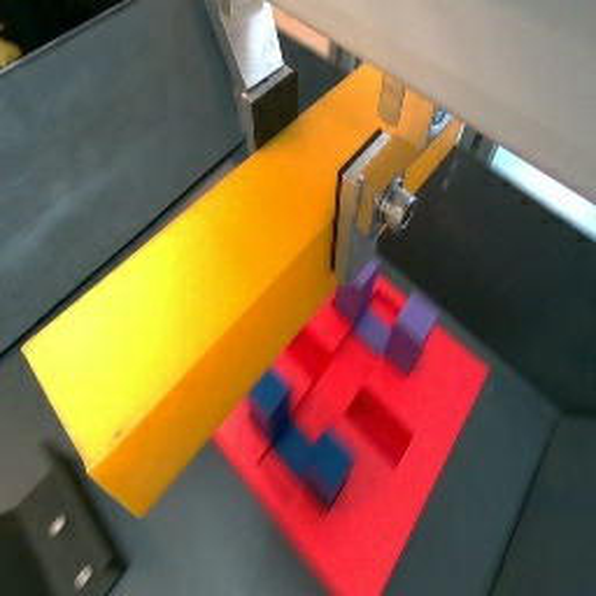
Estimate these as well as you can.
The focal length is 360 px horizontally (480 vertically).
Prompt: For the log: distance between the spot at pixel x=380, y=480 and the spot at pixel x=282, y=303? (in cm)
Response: Just about 26 centimeters.

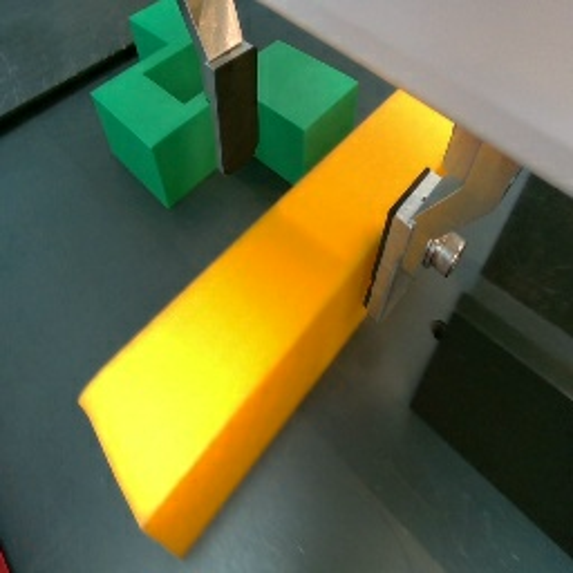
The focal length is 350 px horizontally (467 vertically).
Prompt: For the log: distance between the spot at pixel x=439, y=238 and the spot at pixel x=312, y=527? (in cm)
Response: Just about 8 centimeters.

